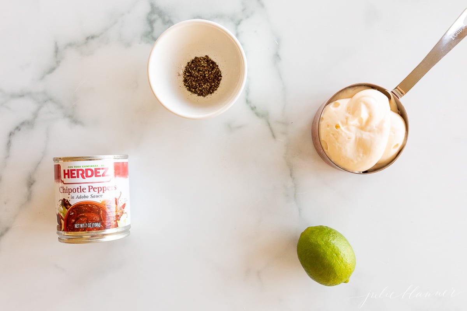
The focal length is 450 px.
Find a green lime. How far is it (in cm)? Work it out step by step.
Location: (326, 255)
Edges: (305, 229), (348, 281)
Size in pixels = √((348 - 305)² + (281 - 229)²) = 67 px
True size ≈ 6.1 cm
Depth = focal length · true size / size in pixels = 450 · 6.1 / 67 = 41.0 cm
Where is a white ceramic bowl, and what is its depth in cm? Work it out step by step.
Location: (186, 51)
Edges: (162, 104), (229, 32)
Size in pixels = √((229 - 162)² + (104 - 32)²) = 98 px
True size ≈ 9.6 cm
Depth = focal length · true size / size in pixels = 450 · 9.6 / 98 = 44.1 cm
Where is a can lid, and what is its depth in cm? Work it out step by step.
Location: (89, 158)
Edges: (53, 159), (127, 156)
Size in pixels = √((127 - 53)² + (159 - 156)²) = 74 px
True size ≈ 6.5 cm
Depth = focal length · true size / size in pixels = 450 · 6.5 / 74 = 39.5 cm
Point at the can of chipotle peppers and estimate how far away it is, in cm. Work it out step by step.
Location: (91, 198)
Edges: (90, 242), (92, 156)
Size in pixels = √((92 - 90)² + (242 - 156)²) = 86 px
True size ≈ 7.6 cm
Depth = focal length · true size / size in pixels = 450 · 7.6 / 86 = 39.8 cm
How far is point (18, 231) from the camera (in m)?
0.460
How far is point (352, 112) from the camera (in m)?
0.406
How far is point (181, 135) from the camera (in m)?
0.459
